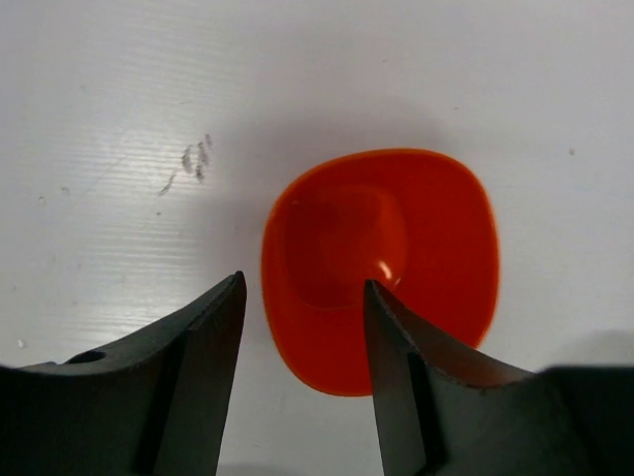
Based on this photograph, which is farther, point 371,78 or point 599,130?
point 599,130

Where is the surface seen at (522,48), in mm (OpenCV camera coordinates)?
(130, -120, 252)

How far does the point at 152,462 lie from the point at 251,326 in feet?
0.581

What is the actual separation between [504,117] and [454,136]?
37 mm

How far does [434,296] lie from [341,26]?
162mm

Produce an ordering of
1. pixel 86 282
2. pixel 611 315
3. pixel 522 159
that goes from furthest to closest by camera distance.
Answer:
pixel 611 315, pixel 522 159, pixel 86 282

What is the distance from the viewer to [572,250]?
284mm

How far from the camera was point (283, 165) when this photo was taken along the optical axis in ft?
0.775

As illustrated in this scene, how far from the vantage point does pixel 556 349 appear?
0.296 m

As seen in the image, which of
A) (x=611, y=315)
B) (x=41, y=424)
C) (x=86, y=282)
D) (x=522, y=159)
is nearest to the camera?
(x=41, y=424)

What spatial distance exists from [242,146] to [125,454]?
0.187m

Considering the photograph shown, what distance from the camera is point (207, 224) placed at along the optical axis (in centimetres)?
23.4

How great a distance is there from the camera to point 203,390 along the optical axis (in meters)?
0.099

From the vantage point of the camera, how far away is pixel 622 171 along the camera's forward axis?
0.923 feet

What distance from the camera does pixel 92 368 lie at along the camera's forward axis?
64 mm

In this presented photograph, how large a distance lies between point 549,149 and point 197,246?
0.775 ft

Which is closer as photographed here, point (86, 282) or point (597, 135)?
point (86, 282)

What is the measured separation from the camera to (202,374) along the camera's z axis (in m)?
0.098

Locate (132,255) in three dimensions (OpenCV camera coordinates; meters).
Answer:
(-0.105, 0.010, 0.229)

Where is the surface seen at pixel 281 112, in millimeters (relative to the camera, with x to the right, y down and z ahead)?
(-20, -72, 231)

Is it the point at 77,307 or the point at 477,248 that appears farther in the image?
the point at 77,307

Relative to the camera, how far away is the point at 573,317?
29.4 cm

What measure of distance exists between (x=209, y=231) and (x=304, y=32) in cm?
12.5
